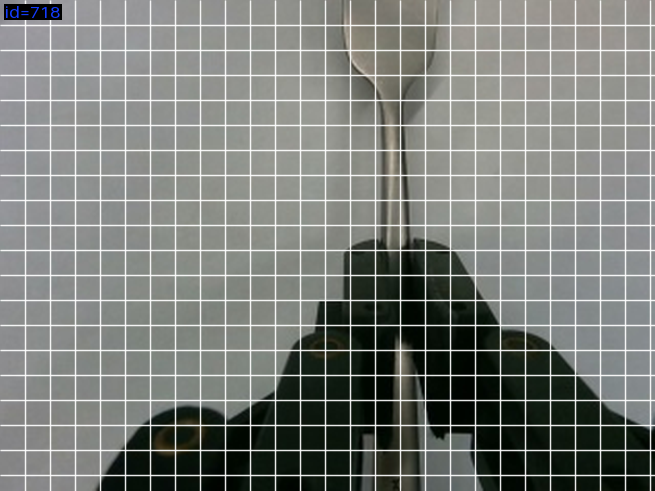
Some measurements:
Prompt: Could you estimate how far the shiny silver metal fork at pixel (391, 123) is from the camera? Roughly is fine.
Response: 10cm

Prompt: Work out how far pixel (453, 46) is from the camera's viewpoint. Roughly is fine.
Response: 12cm

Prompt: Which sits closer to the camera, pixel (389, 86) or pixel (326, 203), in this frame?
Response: pixel (389, 86)

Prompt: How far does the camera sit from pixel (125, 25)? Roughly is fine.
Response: 12cm

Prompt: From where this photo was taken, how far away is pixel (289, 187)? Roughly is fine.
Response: 12cm

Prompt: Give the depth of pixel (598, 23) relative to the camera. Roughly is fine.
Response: 12cm

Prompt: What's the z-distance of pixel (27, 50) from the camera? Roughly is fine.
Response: 12cm

